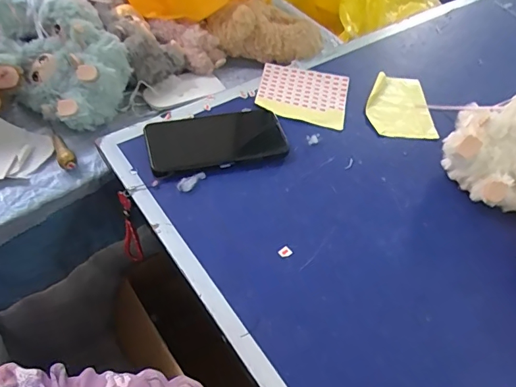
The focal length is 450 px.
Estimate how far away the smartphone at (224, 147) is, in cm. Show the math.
Edge pixels: (147, 151), (280, 127)
True size across the view ≈ 16.6 cm
Apparent size = √((280 − 147)² + (151 − 127)²) = 135 px
Depth = focal length × true size ÷ apparent size = 450 × 16.6 ÷ 135 = 55.3 cm
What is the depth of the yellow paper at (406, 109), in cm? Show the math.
Edge pixels: (365, 113), (430, 113)
True size across the view ≈ 9.0 cm
Apparent size = 430 − 365 = 65 px
Depth = focal length × true size ÷ apparent size = 450 × 9.0 ÷ 65 = 62.3 cm
